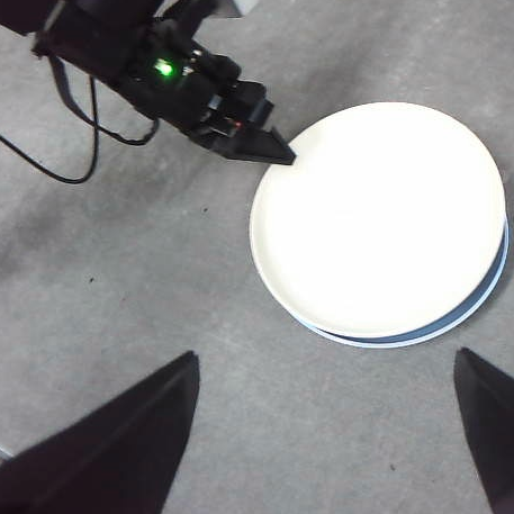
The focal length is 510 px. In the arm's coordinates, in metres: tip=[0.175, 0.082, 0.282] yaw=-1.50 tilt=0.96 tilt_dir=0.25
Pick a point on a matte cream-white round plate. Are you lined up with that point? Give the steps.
Matte cream-white round plate: at (376, 234)
Where the gripper would land if lowered straight down: (416, 498)
Gap right in the image ≈ -0.014 m
Gap up in the image ≈ 0.189 m
Image right, in the arm's axes = (cos(yaw), sin(yaw)) = (cos(-1.50), sin(-1.50)) = (0.071, -0.997)
Image up, in the arm's axes = (-sin(yaw), cos(yaw)) = (0.997, 0.071)
Move = gap right × image right + gap up × image up = -0.014 × (0.071, -0.997) + 0.189 × (0.997, 0.071) = (0.187, 0.027) m
New position = tip + move = (0.175, 0.082) + (0.187, 0.027) = (0.362, 0.109) m
Length of the move = √(0.187² + 0.027²) = 0.189 m
Lined up (within 0.02 m)? 0.189 ≥ 0.02, so no
